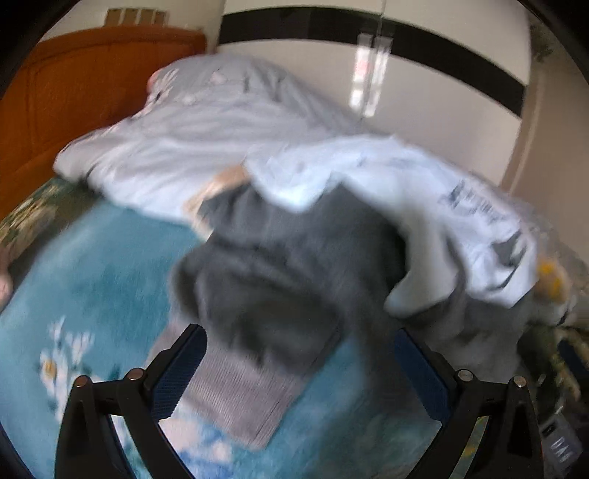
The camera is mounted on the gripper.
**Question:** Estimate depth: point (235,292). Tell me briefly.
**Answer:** Somewhere near 161 mm.

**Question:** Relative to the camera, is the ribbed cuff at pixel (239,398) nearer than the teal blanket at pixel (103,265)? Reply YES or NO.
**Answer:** YES.

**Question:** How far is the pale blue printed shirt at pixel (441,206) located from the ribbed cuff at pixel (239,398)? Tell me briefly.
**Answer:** Roughly 247 mm in a straight line.

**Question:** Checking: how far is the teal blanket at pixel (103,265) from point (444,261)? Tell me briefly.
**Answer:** Close to 360 mm.

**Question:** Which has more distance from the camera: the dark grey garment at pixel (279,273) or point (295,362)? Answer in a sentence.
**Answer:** The dark grey garment at pixel (279,273) lies farther out.

